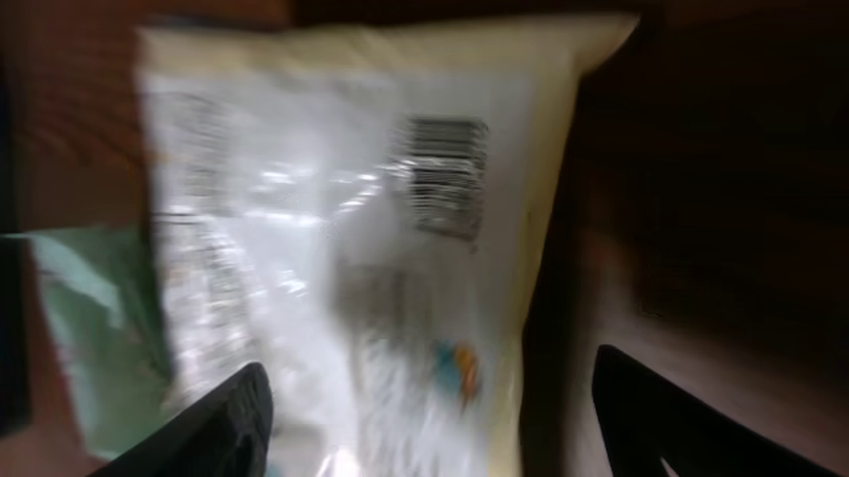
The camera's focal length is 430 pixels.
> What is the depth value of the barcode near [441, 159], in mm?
That's 84 mm.
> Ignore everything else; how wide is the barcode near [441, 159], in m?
0.016 m, roughly.
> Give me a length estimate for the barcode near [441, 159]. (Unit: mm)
It comes to about 22 mm.
